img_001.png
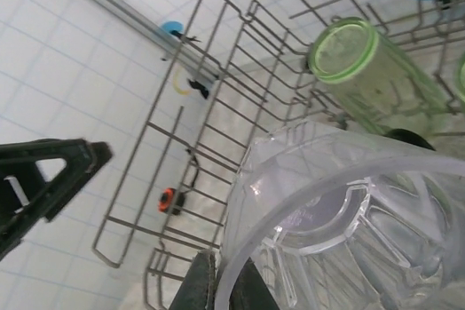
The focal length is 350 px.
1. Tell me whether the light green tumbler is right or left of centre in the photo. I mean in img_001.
right
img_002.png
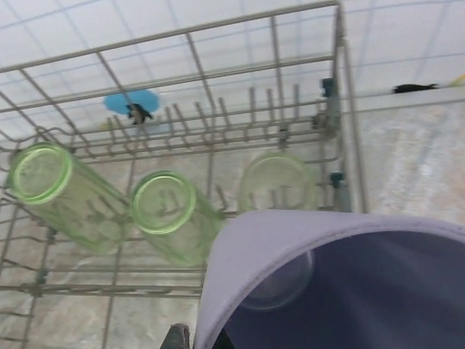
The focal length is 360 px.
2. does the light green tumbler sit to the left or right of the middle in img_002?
left
